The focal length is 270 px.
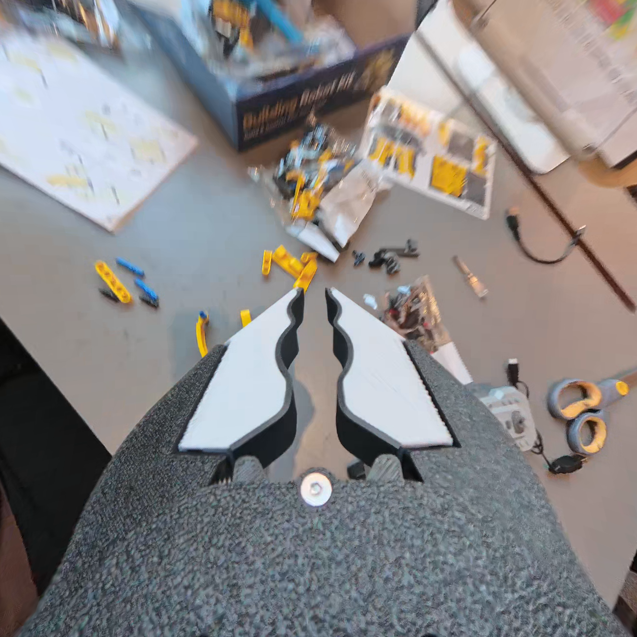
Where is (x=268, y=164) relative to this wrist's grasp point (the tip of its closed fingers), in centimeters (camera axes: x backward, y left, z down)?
(-13.9, 5.4, -15.5)

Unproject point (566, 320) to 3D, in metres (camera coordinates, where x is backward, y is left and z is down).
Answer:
(-0.356, -0.331, 0.003)

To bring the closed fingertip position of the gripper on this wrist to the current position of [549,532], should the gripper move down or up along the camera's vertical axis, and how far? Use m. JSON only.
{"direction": "down", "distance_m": 0.054}

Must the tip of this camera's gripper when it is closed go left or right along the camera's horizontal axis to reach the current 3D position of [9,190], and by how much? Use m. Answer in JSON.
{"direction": "left", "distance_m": 0.261}

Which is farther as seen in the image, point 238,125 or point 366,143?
point 366,143

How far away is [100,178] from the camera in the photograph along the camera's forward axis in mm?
244

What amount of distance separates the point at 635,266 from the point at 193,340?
2.084 ft

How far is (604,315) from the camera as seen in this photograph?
375 mm

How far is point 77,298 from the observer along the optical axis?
0.733ft

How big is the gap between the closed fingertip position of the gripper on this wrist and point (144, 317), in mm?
172

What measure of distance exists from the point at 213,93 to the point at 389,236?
0.224 metres

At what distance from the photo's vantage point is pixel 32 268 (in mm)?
220

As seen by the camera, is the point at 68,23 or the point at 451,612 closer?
the point at 451,612

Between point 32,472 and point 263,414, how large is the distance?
345 millimetres

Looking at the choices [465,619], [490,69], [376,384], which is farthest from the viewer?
[490,69]

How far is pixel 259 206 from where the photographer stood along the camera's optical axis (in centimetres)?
28.0

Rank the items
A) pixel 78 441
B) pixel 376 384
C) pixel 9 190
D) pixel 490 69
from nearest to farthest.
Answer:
pixel 376 384
pixel 9 190
pixel 78 441
pixel 490 69

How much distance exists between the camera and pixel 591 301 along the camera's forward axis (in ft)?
1.231

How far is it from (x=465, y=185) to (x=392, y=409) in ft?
1.289

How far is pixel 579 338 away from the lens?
355mm

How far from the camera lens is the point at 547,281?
0.362m

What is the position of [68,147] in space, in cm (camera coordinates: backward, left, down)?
(-24.1, 22.5, -15.4)

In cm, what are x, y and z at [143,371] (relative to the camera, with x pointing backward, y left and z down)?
(-22.5, 14.8, 4.5)

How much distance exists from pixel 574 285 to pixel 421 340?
0.894 ft

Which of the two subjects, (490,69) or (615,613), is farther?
(490,69)

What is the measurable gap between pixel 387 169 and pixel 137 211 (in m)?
0.280

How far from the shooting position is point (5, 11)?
0.239m
